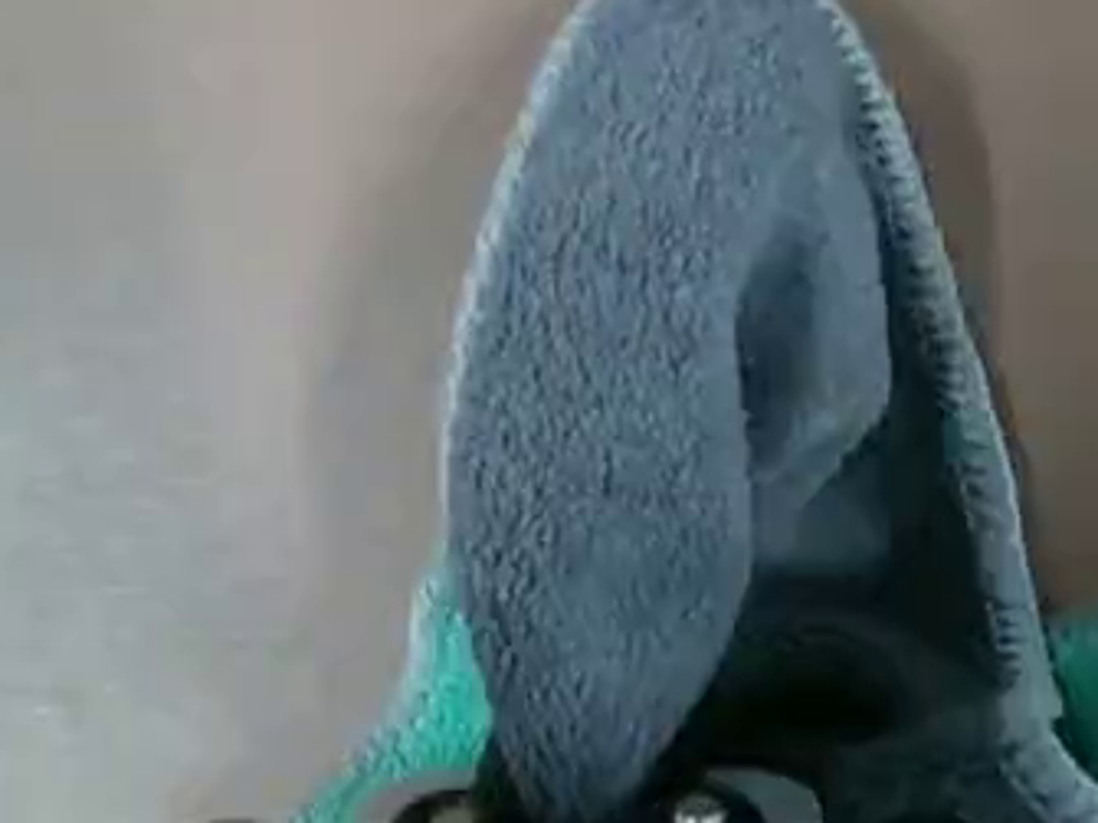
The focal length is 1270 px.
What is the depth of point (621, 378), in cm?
12.3
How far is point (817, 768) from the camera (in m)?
0.140
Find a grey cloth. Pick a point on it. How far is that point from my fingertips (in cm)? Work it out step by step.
Where the fingertips would meet: pixel (616, 702), depth ~ 15.6 cm
Grey cloth: pixel (735, 522), depth ~ 12.4 cm
Ahead = object depth - fingertip depth = 12.4 - 15.6 = -3.2 cm
Right of the fingertips ~ 1.3 cm
Down from the fingertips ~ -2.9 cm
Straight-line distance = sqrt(ahead**2 + right**2 + down**2) = sqrt((-3.2)**2 + 1.3**2 + (-2.9)**2) = 4.5 cm
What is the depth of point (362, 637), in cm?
16.9
